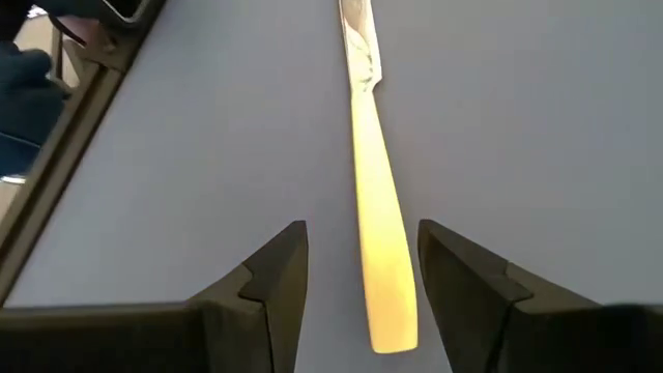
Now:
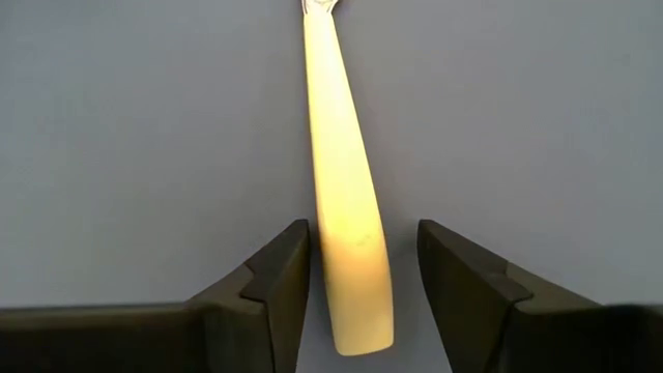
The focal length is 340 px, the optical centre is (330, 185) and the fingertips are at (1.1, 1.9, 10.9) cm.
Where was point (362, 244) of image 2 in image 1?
[389, 252]
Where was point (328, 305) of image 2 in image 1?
[366, 306]
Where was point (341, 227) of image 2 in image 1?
[374, 239]
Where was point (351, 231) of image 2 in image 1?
[382, 242]
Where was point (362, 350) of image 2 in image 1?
[394, 349]
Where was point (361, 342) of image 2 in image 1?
[391, 341]
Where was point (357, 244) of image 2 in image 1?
[385, 253]
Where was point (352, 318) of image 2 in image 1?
[382, 318]
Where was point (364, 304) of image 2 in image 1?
[391, 305]
